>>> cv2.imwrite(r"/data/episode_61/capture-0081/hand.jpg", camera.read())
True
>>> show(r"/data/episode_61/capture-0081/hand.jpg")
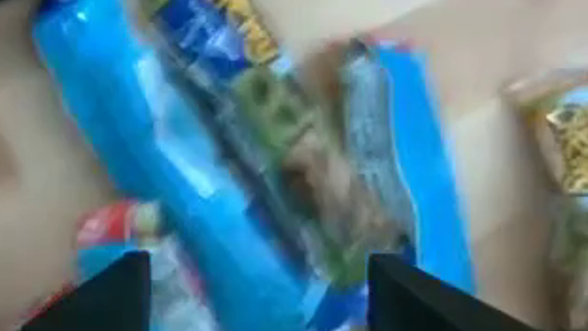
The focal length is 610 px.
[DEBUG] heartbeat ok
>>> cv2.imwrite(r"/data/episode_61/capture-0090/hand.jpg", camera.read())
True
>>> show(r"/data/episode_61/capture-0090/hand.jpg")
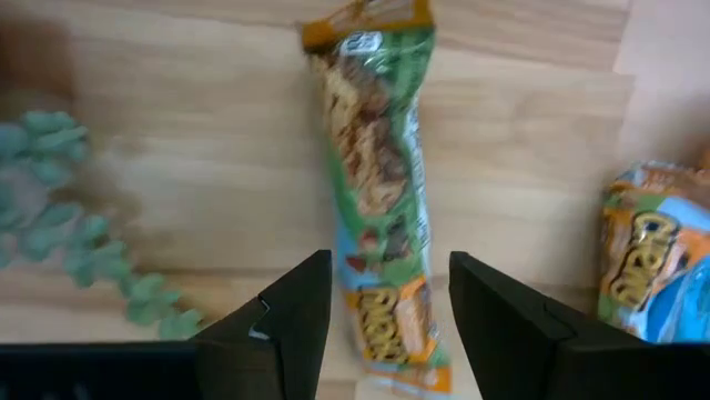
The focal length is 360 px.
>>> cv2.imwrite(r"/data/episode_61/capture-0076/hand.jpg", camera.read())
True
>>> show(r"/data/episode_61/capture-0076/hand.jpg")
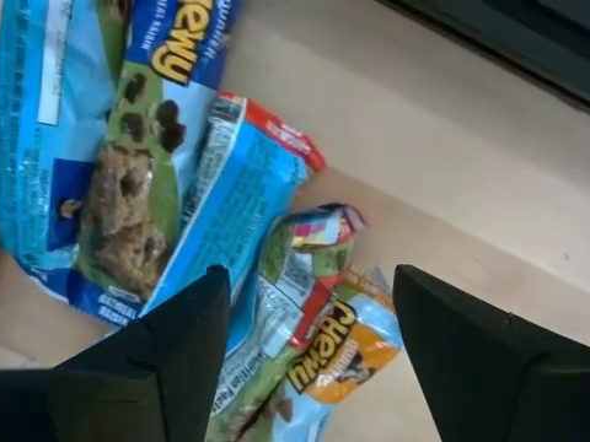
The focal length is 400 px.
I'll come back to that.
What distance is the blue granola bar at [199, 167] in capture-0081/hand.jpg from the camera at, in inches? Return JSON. {"value_in": 7}
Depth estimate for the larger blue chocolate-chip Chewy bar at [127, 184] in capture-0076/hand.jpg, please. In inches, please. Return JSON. {"value_in": 5}
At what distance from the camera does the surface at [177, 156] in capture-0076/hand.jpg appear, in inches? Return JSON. {"value_in": 5}
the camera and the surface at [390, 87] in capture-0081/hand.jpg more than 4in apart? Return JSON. {"value": true}
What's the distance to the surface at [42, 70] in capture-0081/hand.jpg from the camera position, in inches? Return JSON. {"value_in": 7}
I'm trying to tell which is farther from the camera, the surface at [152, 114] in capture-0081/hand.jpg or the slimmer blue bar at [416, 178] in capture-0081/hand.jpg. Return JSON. {"value": "slimmer blue bar at [416, 178] in capture-0081/hand.jpg"}
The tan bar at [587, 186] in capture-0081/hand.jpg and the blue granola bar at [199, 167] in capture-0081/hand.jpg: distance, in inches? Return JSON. {"value_in": 6}
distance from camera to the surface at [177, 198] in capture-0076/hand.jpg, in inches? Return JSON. {"value_in": 5}
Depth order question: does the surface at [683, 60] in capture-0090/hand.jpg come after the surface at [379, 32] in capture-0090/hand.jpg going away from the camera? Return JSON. {"value": true}
